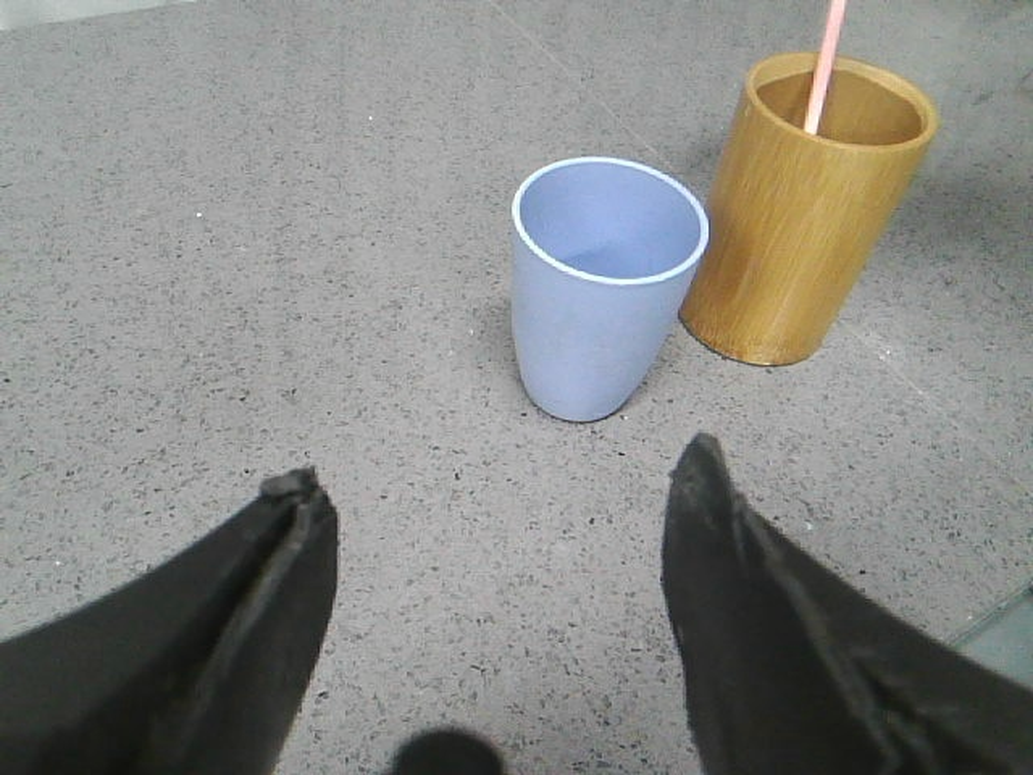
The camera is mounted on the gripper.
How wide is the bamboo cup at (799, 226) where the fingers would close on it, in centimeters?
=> I'd estimate 7.6 centimeters.
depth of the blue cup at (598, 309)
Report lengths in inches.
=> Depth: 11.8 inches.
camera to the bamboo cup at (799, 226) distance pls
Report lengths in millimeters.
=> The bamboo cup at (799, 226) sits about 346 millimeters away.
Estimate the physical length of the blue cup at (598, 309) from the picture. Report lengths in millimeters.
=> 114 millimeters, roughly.
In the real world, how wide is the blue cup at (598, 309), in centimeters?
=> Maybe 7.1 centimeters.
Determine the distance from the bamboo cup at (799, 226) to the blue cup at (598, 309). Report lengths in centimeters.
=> I get 11.0 centimeters.
